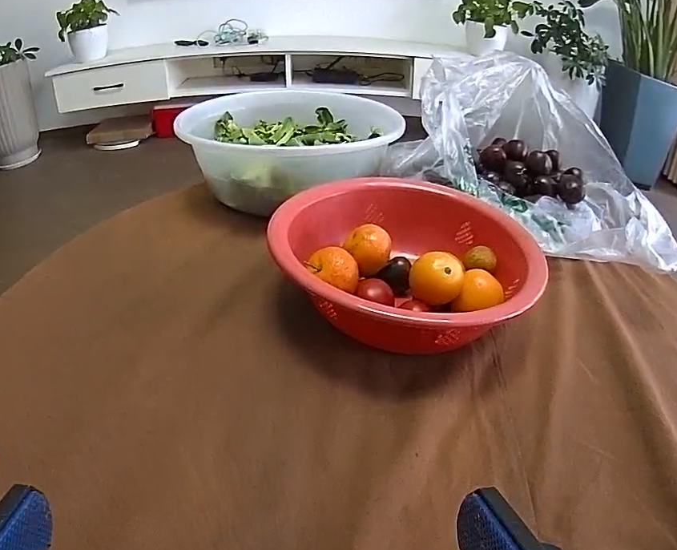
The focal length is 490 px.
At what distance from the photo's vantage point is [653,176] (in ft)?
6.928

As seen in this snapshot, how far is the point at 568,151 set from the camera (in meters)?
0.520

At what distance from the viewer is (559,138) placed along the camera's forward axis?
1.723 ft

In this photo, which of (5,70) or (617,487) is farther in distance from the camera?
(5,70)

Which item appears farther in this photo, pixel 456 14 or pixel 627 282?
pixel 456 14

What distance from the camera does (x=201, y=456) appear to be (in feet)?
0.817

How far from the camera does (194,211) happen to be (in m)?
0.491

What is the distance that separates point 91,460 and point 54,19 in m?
2.348

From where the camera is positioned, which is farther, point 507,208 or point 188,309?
point 507,208

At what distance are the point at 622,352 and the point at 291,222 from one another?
28.0 cm

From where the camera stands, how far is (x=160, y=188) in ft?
5.510

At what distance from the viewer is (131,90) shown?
1872mm

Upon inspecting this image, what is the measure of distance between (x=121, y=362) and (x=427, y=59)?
6.362 feet

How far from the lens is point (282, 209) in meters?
0.373

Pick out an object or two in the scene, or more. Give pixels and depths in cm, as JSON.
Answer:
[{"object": "round red plastic bowl", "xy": [509, 238], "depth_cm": 37.1}, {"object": "brown cloth", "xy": [236, 446], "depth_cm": 25.7}]

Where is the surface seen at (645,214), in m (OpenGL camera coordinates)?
(0.291, 0.067, -0.402)

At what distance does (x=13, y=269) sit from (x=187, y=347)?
1.271 meters

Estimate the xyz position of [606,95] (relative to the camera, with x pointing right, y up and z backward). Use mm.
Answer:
(1328, 906, -2063)
